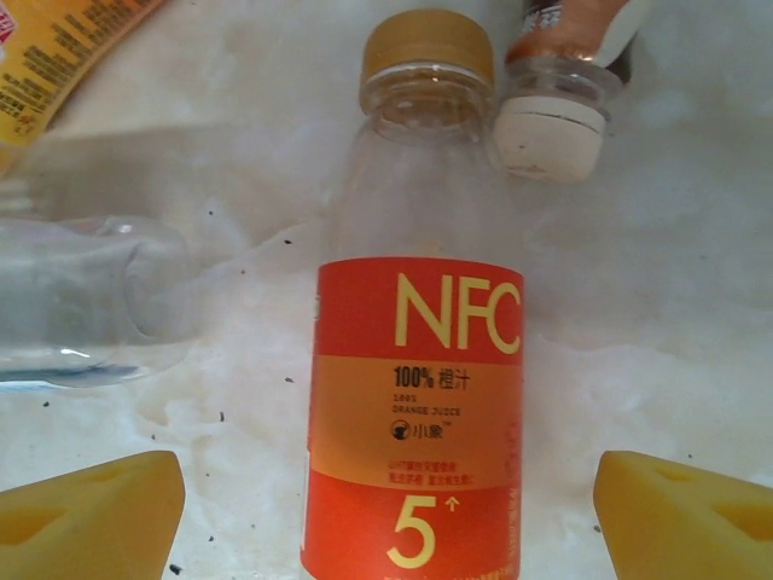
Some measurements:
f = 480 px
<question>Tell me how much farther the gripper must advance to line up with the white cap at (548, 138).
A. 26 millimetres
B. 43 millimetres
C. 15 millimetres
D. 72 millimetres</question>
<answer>D.</answer>
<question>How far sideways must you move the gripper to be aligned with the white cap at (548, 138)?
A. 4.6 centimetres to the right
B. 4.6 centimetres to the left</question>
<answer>A.</answer>
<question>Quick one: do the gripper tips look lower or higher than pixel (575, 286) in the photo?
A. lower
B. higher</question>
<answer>A.</answer>
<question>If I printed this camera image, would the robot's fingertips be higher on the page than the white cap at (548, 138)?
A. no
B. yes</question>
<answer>A.</answer>
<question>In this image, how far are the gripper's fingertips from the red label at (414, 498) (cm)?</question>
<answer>1.4 centimetres.</answer>
